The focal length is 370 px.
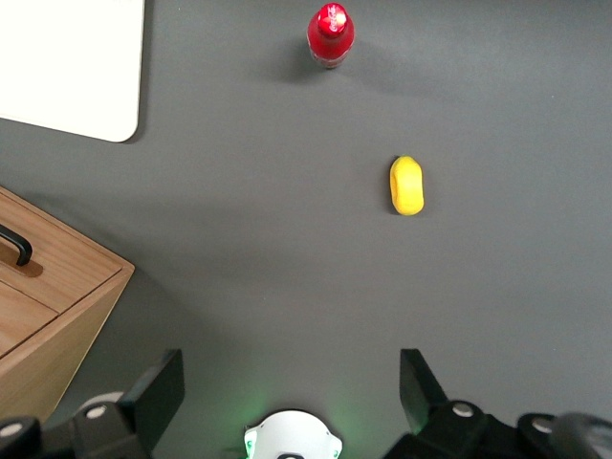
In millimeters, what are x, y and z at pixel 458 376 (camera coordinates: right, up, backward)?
(266, -263, -658)

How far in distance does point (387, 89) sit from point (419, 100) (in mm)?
48

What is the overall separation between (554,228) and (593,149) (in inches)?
4.92

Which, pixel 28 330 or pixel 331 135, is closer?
pixel 28 330

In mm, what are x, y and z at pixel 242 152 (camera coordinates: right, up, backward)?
(-100, 115, -544)

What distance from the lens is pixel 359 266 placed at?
59.7 cm

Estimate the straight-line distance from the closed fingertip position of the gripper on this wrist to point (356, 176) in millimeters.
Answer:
426

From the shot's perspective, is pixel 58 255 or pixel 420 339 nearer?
pixel 58 255

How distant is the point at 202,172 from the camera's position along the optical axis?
0.555 m

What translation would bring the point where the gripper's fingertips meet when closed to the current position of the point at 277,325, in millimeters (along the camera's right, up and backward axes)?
(-46, -111, -478)

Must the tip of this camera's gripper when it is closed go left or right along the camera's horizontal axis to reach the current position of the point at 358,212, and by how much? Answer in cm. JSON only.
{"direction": "right", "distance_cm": 8.3}

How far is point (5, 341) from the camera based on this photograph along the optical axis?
377mm

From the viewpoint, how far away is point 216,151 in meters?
0.545

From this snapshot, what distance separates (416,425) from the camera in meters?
0.112

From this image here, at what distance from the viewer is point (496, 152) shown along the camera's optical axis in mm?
537

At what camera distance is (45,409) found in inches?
24.33

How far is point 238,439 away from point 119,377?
0.256 metres

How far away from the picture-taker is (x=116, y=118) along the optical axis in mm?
528

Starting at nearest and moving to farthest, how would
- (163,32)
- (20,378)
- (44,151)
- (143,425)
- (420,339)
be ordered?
(143,425) < (20,378) < (163,32) < (44,151) < (420,339)

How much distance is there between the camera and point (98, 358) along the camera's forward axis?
2.166ft

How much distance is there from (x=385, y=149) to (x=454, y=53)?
15.6 centimetres

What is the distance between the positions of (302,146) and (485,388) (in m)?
0.542

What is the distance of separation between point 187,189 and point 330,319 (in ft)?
1.034

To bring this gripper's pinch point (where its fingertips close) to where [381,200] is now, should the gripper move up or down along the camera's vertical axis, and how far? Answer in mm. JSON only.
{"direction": "up", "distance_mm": 99}

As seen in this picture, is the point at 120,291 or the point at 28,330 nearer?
the point at 28,330

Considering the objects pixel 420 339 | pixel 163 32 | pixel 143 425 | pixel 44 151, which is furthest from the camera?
pixel 420 339

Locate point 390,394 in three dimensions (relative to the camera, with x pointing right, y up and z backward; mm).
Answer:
(147, -302, -674)
